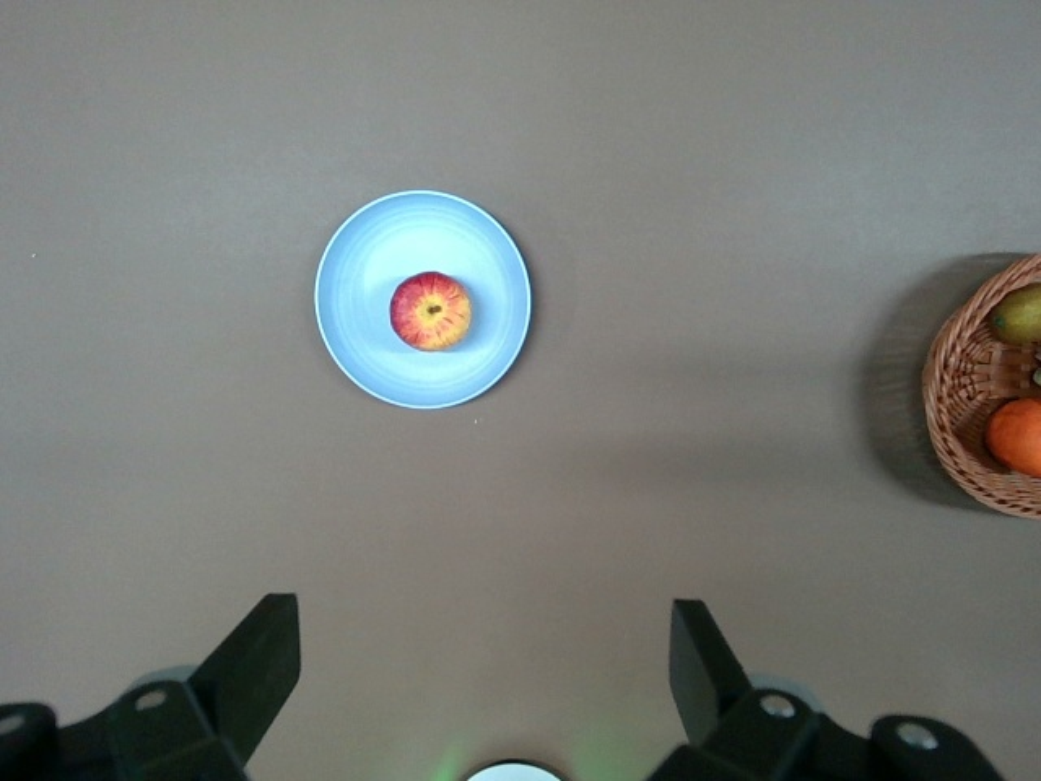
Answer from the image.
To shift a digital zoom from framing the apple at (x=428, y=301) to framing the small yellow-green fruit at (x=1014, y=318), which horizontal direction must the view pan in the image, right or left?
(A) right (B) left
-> A
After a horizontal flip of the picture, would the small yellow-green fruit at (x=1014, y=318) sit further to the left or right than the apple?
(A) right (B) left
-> B
